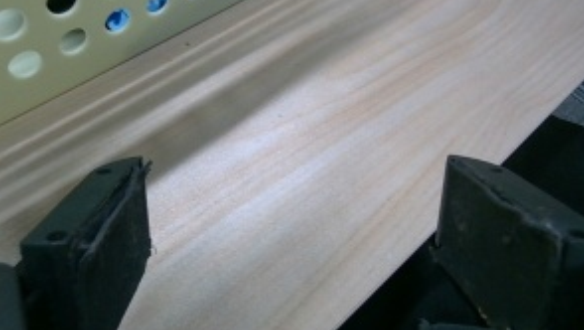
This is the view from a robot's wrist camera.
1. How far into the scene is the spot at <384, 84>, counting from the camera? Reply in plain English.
Estimated at 171 millimeters.
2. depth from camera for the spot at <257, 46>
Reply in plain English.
The camera is 165 millimeters from the spot at <257, 46>.
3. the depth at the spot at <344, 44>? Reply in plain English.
I'd say 176 millimeters.
